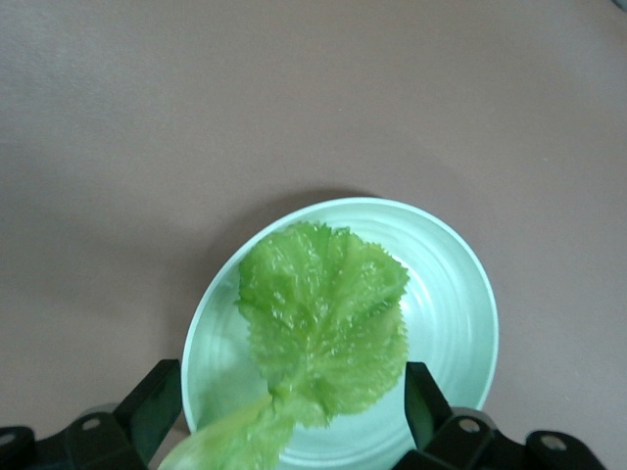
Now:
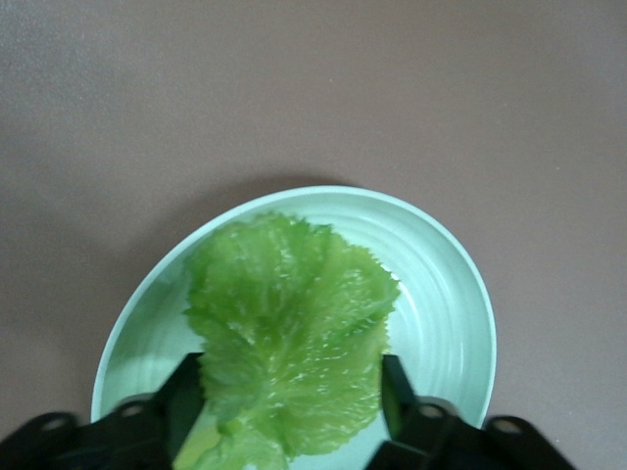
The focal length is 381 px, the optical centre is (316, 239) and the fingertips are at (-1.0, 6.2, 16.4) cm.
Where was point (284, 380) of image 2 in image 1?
[319, 355]
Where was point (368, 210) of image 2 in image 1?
[379, 212]
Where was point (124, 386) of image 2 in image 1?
[201, 360]
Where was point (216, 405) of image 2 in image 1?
[264, 372]
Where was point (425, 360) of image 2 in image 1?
[438, 333]
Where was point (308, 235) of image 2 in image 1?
[330, 237]
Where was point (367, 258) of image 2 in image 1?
[380, 252]
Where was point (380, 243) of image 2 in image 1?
[391, 238]
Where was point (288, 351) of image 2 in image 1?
[321, 331]
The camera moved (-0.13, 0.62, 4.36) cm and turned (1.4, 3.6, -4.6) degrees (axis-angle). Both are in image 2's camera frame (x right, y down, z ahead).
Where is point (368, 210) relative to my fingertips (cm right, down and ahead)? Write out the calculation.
Match in image 1: (379, 212)
Lens distortion: small
Without the rotation = (379, 212) rotated by (-1.4, -3.6, 4.6) degrees = (356, 226)
Disparity in y = 226 - 210 = 16 px
Pixels from centre = 226 - 239 = -13 px
Depth = (focal length · move down - pixels from centre · move ahead) / disparity = (381 · 0.62 - (-13) · 4.36) / 16 = (236.22 - (-56.68)) / 16 = 292.9 / 16 = 18.3 cm
Right of the camera = (x - centre x) · depth / focal length = (368 - 316) · 18.3 / 381 = 2.5 cm
Down from the camera = (y - centre y) · depth / focal length = (210 - 239) · 18.3 / 381 = -1.4 cm
From the fingertips = (right, down, depth) - fingertips = (2.5, -1.4, 18.3) - (-1.0, 6.2, 16.4) = (3.5, -7.6, 1.9) cm
If I closed now, would that point be between the fingertips? no
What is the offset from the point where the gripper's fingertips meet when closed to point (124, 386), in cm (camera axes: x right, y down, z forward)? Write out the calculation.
Match in image 1: (201, 360)
Lens distortion: small
Without the rotation = (201, 360) rotated by (-1.4, -3.6, 4.6) degrees = (163, 362)
Disparity in x = 163 - 124 = 39 px
Pixels from centre = 163 - 316 = -153 px
Depth = (focal length · move right - pixels from centre · move ahead) / disparity = (381 · (-0.13) - (-153) · 4.36) / 39 = (-49.53 - (-667.08)) / 39 = 617.55 / 39 = 15.8 cm
Right of the camera = (x - centre x) · depth / focal length = (124 - 316) · 15.8 / 381 = -8.0 cm
Down from the camera = (y - centre y) · depth / focal length = (386 - 239) · 15.8 / 381 = 6.1 cm
From the fingertips = (right, down, depth) - fingertips = (-8.0, 6.1, 15.8) - (-1.0, 6.2, 16.4) = (-7.0, -0.1, -0.6) cm
If I closed now, would that point be between the fingertips? no
